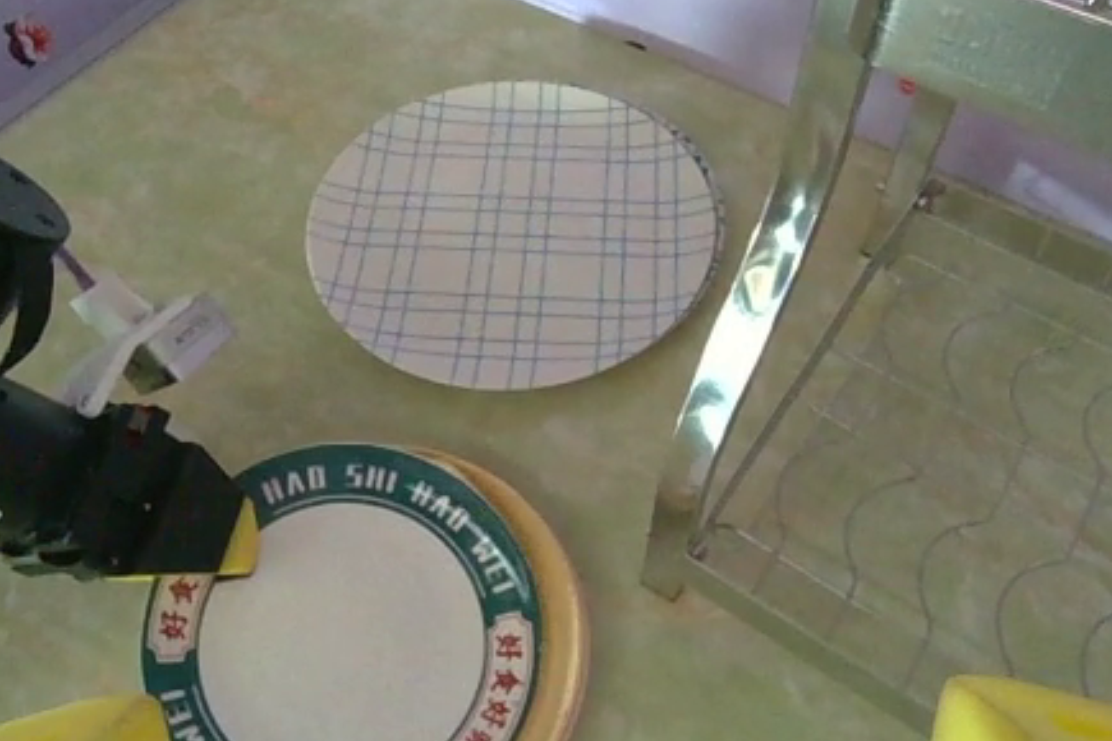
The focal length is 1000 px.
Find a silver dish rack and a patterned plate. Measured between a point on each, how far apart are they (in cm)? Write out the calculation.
Silver dish rack: pixel (1028, 456), depth ≈ 53.8 cm
Patterned plate: pixel (512, 233), depth ≈ 62.8 cm
Offset in the image plane ≈ 31.1 cm
Depth offset = 62.8 − 53.8 = 9.0 cm
Distance = √(offset in the image plane² + depth offset²) = √(31.1² + 9.0²) = 32.4 cm
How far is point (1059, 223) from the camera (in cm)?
59.6
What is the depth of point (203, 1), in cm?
80.2
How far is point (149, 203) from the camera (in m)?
0.675
